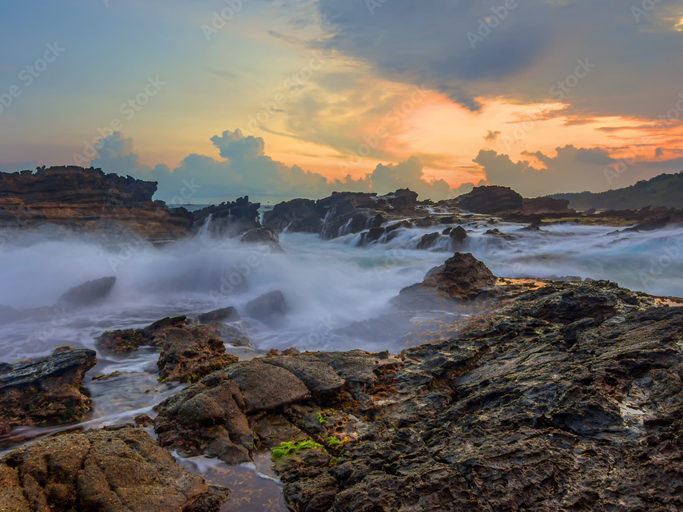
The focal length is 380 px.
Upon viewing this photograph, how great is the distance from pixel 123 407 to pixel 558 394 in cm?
802

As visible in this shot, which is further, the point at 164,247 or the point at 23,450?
the point at 164,247

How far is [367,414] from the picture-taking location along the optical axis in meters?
6.86

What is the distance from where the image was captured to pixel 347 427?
21.4ft

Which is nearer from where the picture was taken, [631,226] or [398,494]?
[398,494]

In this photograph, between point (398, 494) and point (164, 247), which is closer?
point (398, 494)

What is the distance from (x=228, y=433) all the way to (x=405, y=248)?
117 feet

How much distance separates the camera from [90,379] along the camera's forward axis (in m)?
9.15

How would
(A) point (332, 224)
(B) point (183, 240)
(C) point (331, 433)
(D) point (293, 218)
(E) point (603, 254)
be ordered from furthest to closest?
(D) point (293, 218)
(A) point (332, 224)
(B) point (183, 240)
(E) point (603, 254)
(C) point (331, 433)

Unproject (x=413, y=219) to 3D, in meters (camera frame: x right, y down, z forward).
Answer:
(9.86, -5.07, 52.41)

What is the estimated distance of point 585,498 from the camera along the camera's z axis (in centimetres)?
367

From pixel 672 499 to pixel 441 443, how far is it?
2.30 m

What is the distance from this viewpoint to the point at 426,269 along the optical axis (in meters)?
24.6

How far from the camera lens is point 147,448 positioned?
5186 mm

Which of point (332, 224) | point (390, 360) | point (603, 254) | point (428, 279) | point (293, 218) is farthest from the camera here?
point (293, 218)

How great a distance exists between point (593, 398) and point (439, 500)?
2.40 metres

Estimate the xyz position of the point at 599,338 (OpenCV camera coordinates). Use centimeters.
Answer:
(478, 153, 716)

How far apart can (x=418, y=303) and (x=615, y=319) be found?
21.8 feet

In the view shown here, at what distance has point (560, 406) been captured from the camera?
4.91m

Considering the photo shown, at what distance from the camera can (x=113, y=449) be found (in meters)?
4.80

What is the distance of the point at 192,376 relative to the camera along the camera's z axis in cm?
885

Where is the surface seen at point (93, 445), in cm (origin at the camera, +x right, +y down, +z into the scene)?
(-322, 245, 477)

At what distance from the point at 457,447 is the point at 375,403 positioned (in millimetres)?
2505
